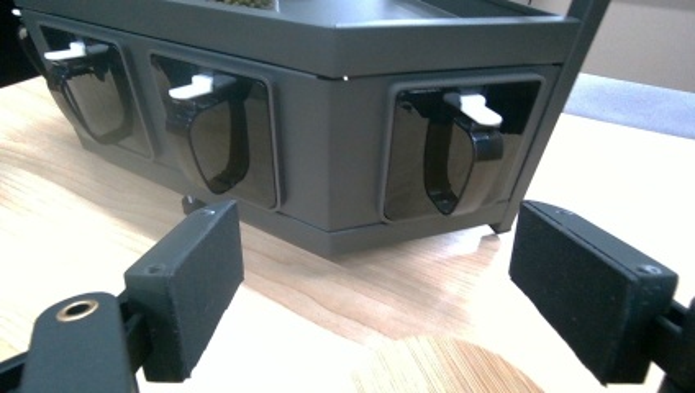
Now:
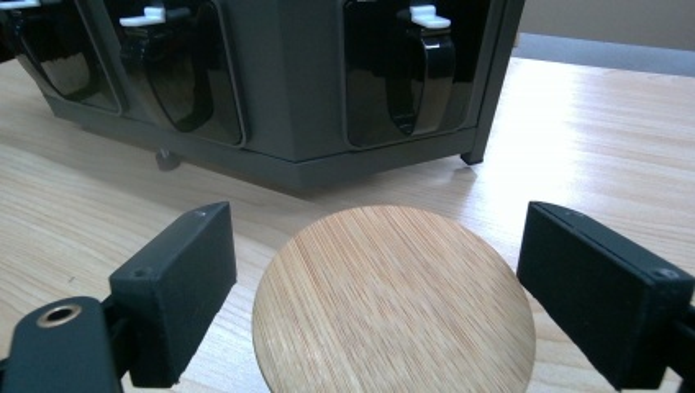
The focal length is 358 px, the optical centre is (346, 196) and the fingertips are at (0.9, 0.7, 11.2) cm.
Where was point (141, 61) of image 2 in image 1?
[185, 130]
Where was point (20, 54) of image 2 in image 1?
[56, 92]
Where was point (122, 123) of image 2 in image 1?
[152, 167]
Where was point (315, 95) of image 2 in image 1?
[356, 172]
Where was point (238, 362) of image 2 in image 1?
out of view
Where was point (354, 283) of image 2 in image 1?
out of view
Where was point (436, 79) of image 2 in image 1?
[482, 169]
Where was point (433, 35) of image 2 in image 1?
[482, 129]
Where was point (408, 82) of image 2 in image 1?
[445, 158]
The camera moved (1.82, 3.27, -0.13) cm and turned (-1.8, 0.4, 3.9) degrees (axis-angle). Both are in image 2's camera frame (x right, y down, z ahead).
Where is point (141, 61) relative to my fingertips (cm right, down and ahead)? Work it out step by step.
In image 1: (185, 130)
Lens distortion: small
Without the rotation = (185, 130) rotated by (1.8, -0.4, -3.9) degrees = (176, 129)
Parallax in y = 129 - 61 = 68 px
Pixels from centre = 129 - 196 = -67 px
Depth = (focal length * move down - pixels from centre * move ahead) / parallax = (358 * 3.27 - (-67) * (-0.13)) / 68 = (1170.66 - 8.71) / 68 = 1161.95 / 68 = 17.1 cm
Right of the camera = (x - centre x) * depth / focal length = (141 - 346) * 17.1 / 358 = -9.8 cm
Down from the camera = (y - centre y) * depth / focal length = (61 - 196) * 17.1 / 358 = -6.4 cm
From the fingertips = (right, down, depth) - fingertips = (-9.8, -6.4, 17.1) - (0.9, 0.7, 11.2) = (-10.7, -7.1, 5.9) cm
Between the fingers? no
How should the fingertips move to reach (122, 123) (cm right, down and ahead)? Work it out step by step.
In image 1: (152, 167)
Lens distortion: small
Without the rotation = (152, 167) rotated by (1.8, -0.4, -3.9) degrees = (146, 169)
Parallax in y = 169 - 123 = 46 px
Pixels from centre = 169 - 196 = -27 px
Depth = (focal length * move down - pixels from centre * move ahead) / parallax = (358 * 3.27 - (-27) * (-0.13)) / 46 = (1170.66 - 3.51) / 46 = 1167.15 / 46 = 25.4 cm
Right of the camera: about -16.1 cm
Down from the camera: about -5.3 cm
From the fingertips = (right, down, depth) - fingertips = (-16.1, -5.3, 25.4) - (0.9, 0.7, 11.2) = (-17.0, -6.0, 14.2) cm
Between the fingers? no
